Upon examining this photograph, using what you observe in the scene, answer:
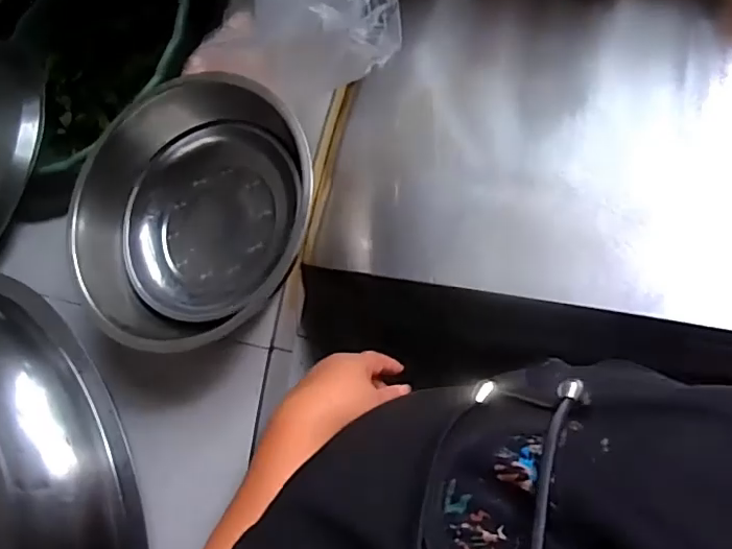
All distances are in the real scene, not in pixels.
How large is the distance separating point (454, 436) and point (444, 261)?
0.48 meters

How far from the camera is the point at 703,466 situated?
20.6 centimetres

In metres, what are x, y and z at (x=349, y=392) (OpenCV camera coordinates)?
(-0.014, 0.094, 0.509)

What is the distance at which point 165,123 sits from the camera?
0.62 meters

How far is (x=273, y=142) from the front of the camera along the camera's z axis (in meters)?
0.62

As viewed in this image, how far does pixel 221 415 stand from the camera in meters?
0.65

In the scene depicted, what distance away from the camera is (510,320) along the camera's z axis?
1076mm

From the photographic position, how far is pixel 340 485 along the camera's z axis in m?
0.25

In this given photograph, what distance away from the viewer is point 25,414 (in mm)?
645

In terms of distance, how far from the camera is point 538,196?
2.318ft

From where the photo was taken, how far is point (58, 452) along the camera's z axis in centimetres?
61.2

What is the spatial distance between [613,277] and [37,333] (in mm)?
650

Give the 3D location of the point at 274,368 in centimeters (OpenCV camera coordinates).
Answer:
(-9.4, 9.4, 64.5)

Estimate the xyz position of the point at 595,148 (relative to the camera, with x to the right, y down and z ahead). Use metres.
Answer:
(0.373, -0.212, 1.002)
